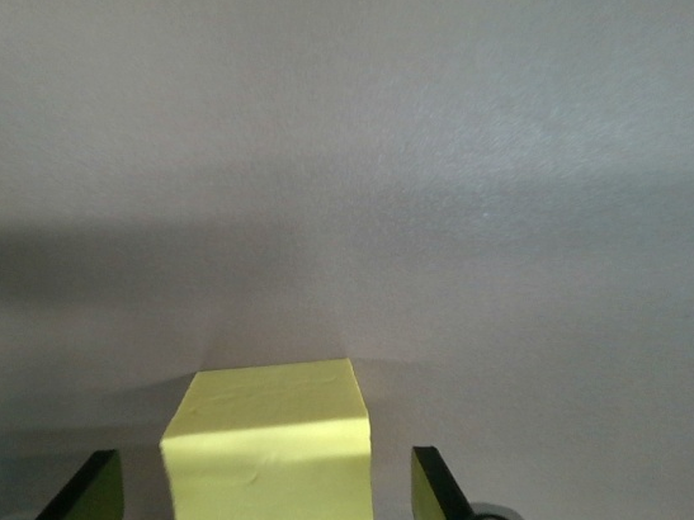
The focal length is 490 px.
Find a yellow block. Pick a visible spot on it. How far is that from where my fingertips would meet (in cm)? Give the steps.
Where the fingertips would meet: at (267, 457), depth ≈ 16.4 cm
Yellow block: at (267, 444), depth ≈ 13.8 cm
Ahead = object depth - fingertip depth = 13.8 - 16.4 = -2.6 cm
Right of the fingertips ≈ 0.2 cm
Down from the fingertips ≈ -1.3 cm
Straight-line distance = sqrt(ahead^2 + right^2 + down^2) = sqrt((-2.6)^2 + 0.2^2 + (-1.3)^2) = 2.9 cm
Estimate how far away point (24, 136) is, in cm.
18.5
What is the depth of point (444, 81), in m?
0.18
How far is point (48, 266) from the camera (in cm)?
19.3
